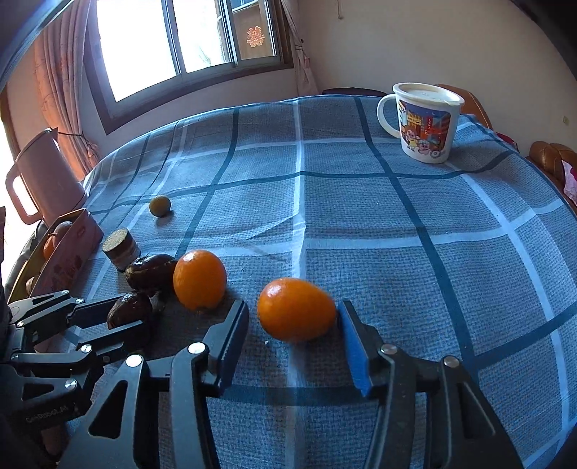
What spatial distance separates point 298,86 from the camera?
6.082ft

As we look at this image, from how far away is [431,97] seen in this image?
19.1 cm

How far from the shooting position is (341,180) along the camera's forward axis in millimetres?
225

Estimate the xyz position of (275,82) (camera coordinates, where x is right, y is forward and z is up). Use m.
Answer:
(-0.145, 1.629, 1.536)

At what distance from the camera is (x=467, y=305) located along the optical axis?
0.367 ft

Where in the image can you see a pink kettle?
(39, 176)

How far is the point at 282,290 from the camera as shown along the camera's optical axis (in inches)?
4.19

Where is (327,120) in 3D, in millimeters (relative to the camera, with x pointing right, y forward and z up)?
(58, 301, 200)

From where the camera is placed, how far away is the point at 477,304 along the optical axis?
110mm

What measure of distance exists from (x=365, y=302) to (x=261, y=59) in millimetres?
2191

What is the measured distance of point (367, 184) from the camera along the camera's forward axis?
215 mm

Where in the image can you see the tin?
(68, 249)

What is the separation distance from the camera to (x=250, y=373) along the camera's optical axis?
0.107 metres

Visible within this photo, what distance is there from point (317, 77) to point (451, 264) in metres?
2.563

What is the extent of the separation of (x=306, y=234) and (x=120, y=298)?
0.144 metres

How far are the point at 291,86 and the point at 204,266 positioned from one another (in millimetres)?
2354

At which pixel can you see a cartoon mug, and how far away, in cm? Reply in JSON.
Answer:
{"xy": [423, 122], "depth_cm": 19.9}

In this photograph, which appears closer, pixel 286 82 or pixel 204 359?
pixel 204 359

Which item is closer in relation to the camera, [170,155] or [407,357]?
[407,357]

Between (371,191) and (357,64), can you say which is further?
(357,64)
